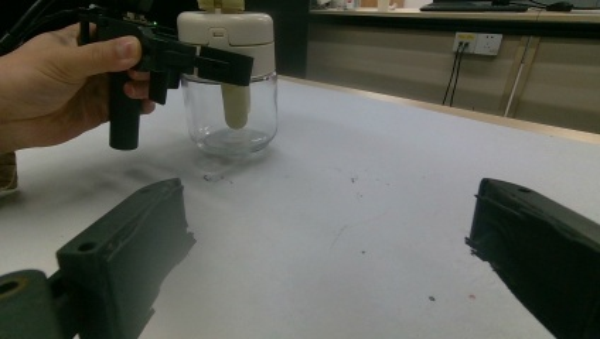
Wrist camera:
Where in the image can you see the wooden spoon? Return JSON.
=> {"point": null}
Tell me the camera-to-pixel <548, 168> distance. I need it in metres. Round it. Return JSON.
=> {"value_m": 0.29}
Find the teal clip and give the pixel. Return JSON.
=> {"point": null}
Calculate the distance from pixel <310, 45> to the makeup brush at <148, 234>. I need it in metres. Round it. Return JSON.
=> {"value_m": null}
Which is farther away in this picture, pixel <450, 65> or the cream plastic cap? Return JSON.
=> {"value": "pixel <450, 65>"}
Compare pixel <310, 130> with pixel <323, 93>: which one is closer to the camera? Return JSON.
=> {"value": "pixel <310, 130>"}
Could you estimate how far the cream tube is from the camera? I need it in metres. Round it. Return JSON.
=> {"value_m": 0.26}
